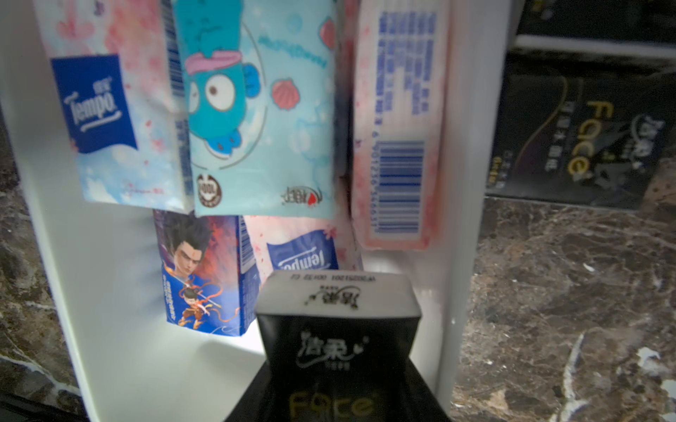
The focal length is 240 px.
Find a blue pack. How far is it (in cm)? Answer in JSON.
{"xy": [257, 49], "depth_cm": 7.0}
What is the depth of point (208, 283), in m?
0.127
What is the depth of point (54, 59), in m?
0.079
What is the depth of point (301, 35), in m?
0.069
